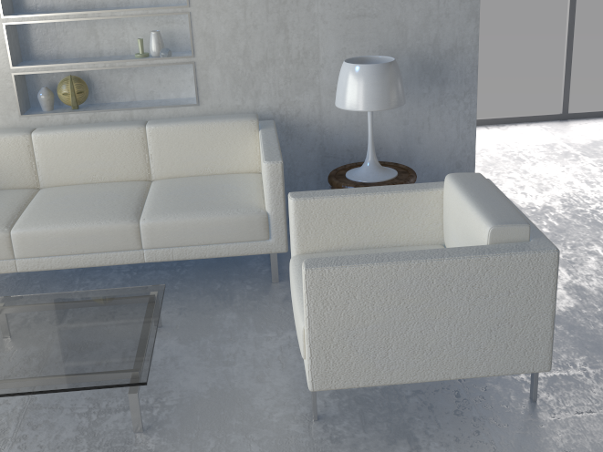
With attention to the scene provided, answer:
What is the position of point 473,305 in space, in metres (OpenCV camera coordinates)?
(0.54, 0.25, 2.54)

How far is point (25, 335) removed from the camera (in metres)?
3.00

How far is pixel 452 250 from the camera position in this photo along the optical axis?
2.53 meters

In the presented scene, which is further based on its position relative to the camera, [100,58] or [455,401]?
[100,58]

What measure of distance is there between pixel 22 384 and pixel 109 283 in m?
1.21

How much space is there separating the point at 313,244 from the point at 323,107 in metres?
1.39

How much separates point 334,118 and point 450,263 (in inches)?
79.7

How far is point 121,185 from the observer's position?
13.3ft

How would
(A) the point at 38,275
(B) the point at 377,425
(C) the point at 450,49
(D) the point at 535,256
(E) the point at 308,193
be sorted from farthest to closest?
1. (C) the point at 450,49
2. (A) the point at 38,275
3. (E) the point at 308,193
4. (B) the point at 377,425
5. (D) the point at 535,256

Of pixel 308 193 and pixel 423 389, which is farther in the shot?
pixel 308 193

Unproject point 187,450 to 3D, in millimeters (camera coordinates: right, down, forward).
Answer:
(-368, 726, 2606)

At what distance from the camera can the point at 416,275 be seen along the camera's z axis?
249cm

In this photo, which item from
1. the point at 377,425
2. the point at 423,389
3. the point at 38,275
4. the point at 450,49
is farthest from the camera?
the point at 450,49

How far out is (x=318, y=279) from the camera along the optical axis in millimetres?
2465

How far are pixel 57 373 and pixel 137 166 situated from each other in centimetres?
161

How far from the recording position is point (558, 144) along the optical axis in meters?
5.73

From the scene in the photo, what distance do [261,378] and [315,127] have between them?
177 centimetres

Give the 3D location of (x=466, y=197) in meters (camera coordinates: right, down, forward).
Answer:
(0.57, -0.10, 2.80)

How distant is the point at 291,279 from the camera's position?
9.75ft

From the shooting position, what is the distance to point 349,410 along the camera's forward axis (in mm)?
2774

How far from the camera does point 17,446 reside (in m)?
2.67

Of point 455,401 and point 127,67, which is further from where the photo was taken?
point 127,67

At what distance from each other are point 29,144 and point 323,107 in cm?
152
